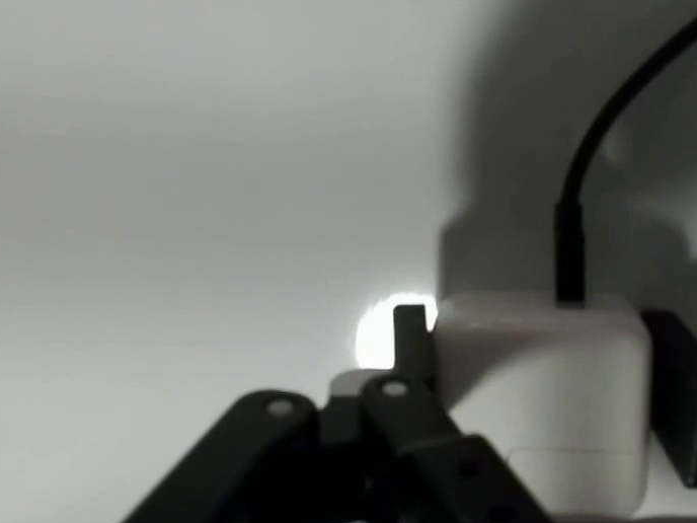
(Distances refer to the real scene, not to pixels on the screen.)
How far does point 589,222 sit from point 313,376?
8.5 centimetres

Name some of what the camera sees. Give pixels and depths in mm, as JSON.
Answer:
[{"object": "pronged white power adapter", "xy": [548, 421], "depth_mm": 149}]

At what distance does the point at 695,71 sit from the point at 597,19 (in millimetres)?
22

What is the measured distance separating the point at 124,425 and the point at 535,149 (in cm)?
15.2

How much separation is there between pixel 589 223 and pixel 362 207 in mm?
54

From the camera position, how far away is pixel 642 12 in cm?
14.4

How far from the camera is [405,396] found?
4.82 inches

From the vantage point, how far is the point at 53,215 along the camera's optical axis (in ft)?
0.709

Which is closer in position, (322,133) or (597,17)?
(597,17)

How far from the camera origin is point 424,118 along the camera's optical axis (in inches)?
6.59

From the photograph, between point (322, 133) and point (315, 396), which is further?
point (315, 396)

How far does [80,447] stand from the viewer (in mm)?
245

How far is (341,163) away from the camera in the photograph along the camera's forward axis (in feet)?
0.587

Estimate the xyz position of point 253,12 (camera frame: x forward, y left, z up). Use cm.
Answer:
(17.5, 2.2, 5.7)

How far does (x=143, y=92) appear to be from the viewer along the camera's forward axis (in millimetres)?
192

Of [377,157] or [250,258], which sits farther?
[250,258]

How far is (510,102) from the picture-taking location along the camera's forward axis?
0.523ft

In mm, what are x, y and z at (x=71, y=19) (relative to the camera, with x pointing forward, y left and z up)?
(192, 69, 60)
